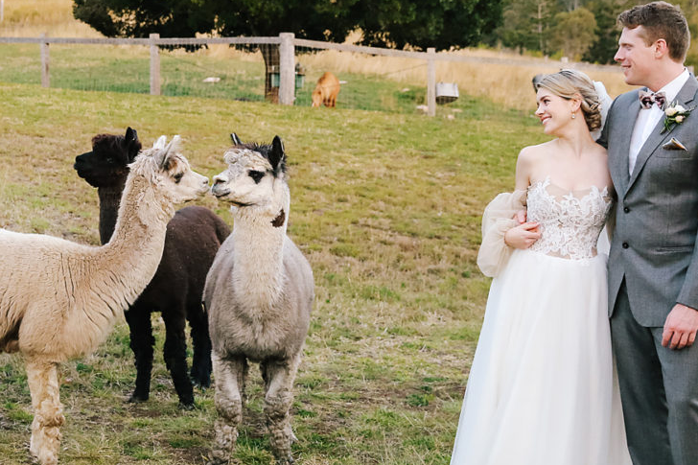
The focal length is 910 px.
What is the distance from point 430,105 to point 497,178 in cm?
484

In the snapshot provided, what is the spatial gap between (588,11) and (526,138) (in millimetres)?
47425

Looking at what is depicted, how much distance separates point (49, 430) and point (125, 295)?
835mm

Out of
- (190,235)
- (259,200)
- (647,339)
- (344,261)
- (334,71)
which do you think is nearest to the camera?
(647,339)

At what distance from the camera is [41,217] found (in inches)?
394

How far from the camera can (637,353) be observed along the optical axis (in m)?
4.19

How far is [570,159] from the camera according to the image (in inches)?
174

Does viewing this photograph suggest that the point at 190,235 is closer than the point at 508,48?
Yes

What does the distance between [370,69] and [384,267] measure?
40.7 ft

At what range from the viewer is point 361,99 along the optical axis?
804 inches

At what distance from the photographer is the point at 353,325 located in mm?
8780

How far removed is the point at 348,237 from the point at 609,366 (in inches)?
283

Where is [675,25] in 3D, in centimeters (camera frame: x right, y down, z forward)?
(137, -88, 401)

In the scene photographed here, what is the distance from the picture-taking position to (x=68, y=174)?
1185 centimetres

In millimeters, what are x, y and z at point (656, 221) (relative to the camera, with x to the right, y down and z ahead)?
(1271, -50, 3997)

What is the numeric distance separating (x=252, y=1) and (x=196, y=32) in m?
1.84

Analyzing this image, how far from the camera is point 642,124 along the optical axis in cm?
415

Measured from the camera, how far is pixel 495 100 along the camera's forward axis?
22574 millimetres

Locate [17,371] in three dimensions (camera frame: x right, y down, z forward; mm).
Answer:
(-2484, 1046, 6691)

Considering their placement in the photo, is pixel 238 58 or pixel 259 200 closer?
pixel 259 200

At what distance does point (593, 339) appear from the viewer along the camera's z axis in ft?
14.3

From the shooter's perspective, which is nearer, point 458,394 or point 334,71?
point 458,394

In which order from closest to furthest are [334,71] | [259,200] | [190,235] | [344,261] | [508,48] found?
[259,200]
[190,235]
[344,261]
[334,71]
[508,48]
